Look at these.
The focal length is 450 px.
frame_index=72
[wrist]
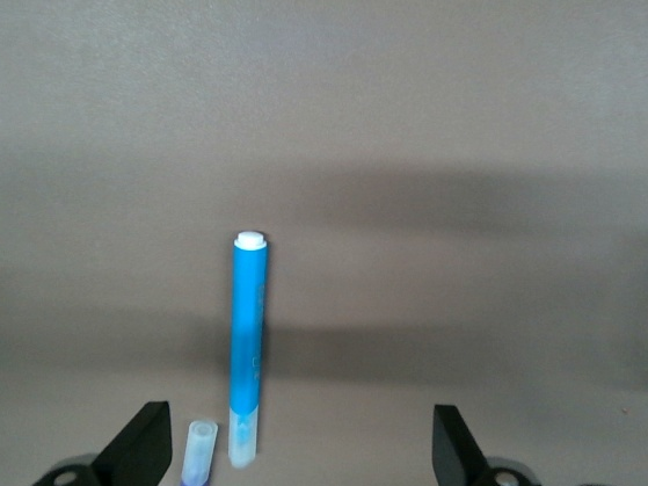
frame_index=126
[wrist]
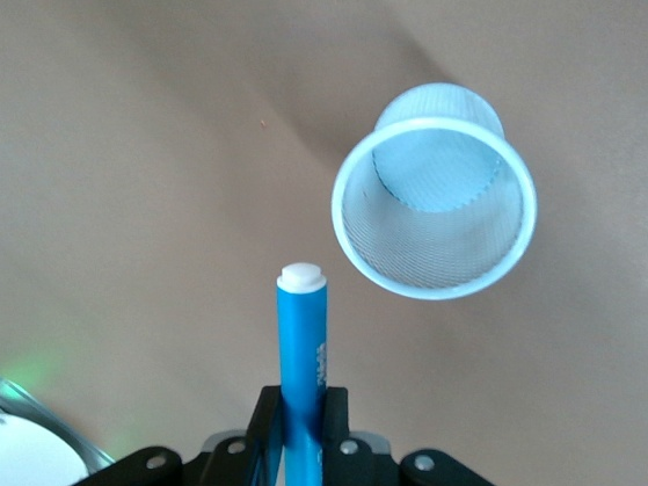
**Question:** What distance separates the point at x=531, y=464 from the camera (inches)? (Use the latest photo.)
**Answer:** 15.4 inches

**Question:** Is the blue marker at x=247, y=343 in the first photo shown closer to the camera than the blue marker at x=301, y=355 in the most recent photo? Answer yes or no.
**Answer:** no

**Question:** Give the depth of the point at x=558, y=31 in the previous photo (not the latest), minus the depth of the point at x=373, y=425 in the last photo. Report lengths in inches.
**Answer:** -8.7 inches

